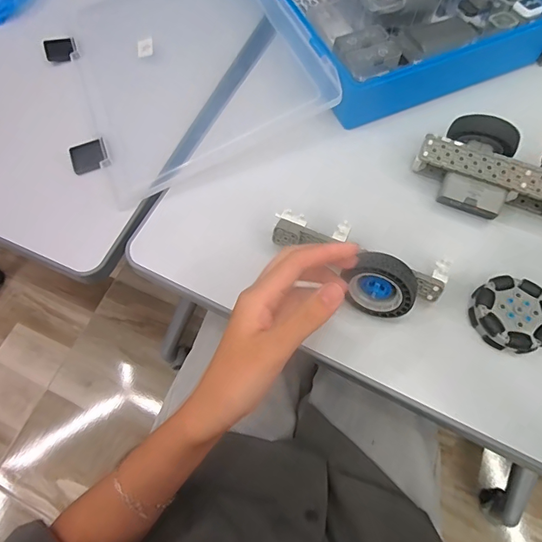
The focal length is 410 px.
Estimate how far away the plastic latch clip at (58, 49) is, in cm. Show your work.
Opposite edges: (44, 50), (77, 51)
True size ≈ 4.3 cm
Size in pixels = sqrt((77 - 44)^2 + (51 - 50)^2) = 33 px
Depth = focal length * true size / size in pixels = 410 * 4.3 / 33 = 53.4 cm
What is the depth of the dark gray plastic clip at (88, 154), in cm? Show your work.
Opposite edges: (71, 163), (106, 150)
True size ≈ 4.2 cm
Size in pixels = sqrt((106 - 71)^2 + (163 - 150)^2) = 37 px
Depth = focal length * true size / size in pixels = 410 * 4.2 / 37 = 46.5 cm
